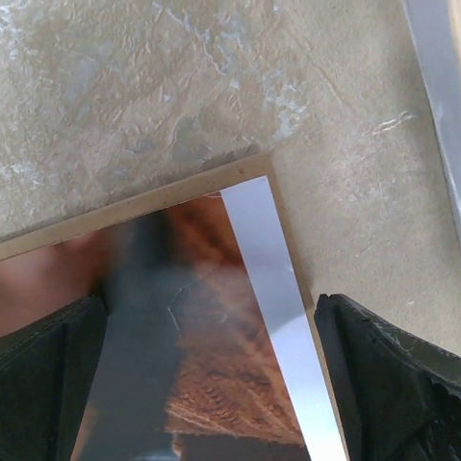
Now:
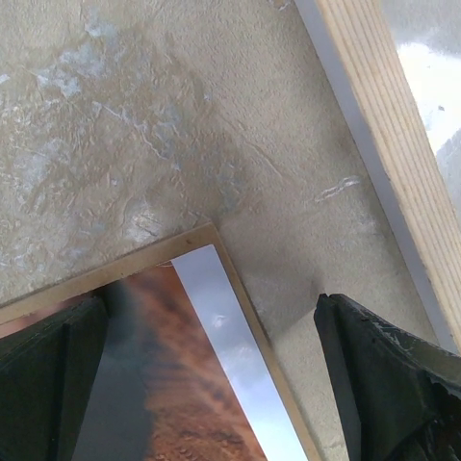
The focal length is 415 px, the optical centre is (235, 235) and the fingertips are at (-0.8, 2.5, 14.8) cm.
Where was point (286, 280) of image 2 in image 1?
[332, 217]
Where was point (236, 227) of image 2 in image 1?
[289, 156]
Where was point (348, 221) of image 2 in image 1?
[401, 158]
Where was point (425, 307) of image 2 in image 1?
out of view
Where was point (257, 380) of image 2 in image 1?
[292, 319]
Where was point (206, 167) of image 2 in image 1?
[266, 88]
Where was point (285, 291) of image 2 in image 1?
[330, 228]
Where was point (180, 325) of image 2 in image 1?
[221, 261]
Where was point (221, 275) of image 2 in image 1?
[271, 210]
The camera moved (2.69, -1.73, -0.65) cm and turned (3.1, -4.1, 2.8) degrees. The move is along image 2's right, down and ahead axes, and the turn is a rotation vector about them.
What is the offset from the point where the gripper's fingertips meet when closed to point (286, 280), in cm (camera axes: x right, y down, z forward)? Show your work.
Same point in image 1: (332, 217)
Lens distortion: small
Without the rotation = (332, 217) rotated by (-3.1, 4.1, -2.8) degrees = (363, 234)
Parallax in x = 363 − 286 = 77 px
Pixels from centre = 363 − 235 = 128 px
Depth = (focal length × move right − pixels from centre × move ahead) ÷ parallax = (415 × 2.69 − 128 × (-0.65)) ÷ 77 = (1116.35 − (-83.2)) ÷ 77 = 1199.55 ÷ 77 = 15.6 cm
Right of the camera = (x − centre x) × depth ÷ focal length = (286 − 235) × 15.6 ÷ 415 = 1.9 cm
Down from the camera = (y − centre y) × depth ÷ focal length = (280 − 235) × 15.6 ÷ 415 = 1.7 cm
From the fingertips = (right, down, depth) − fingertips = (1.9, 1.7, 15.6) − (-0.8, 2.5, 14.8) = (2.7, -0.8, 0.8) cm
Between the fingers? maybe
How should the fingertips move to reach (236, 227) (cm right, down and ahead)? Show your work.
Same point in image 1: (289, 156)
Lens distortion: small
Without the rotation = (289, 156) rotated by (-3.1, 4.1, -2.8) degrees = (315, 175)
Parallax in x = 315 − 236 = 79 px
Pixels from centre = 315 − 235 = 80 px
Depth = (focal length × move right − pixels from centre × move ahead) ÷ parallax = (415 × 2.69 − 80 × (-0.65)) ÷ 79 = (1116.35 − (-52)) ÷ 79 = 1168.35 ÷ 79 = 14.8 cm
Right of the camera = (x − centre x) × depth ÷ focal length = (236 − 235) × 14.8 ÷ 415 = 0.0 cm
Down from the camera = (y − centre y) × depth ÷ focal length = (227 − 235) × 14.8 ÷ 415 = -0.3 cm
From the fingertips = (right, down, depth) − fingertips = (0.0, -0.3, 14.8) − (-0.8, 2.5, 14.8) = (0.8, -2.8, 0.0) cm
Between the fingers? no
